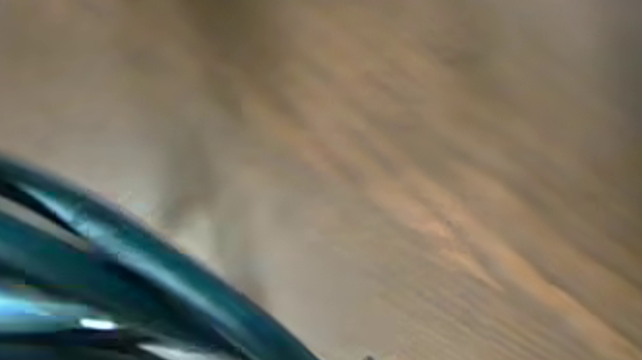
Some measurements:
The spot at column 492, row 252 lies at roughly 354mm from the camera.
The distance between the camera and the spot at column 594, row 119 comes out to 366mm.
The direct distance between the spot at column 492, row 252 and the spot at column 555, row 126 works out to 84mm.
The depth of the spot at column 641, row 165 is 364mm.
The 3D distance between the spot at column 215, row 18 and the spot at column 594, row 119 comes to 227mm.
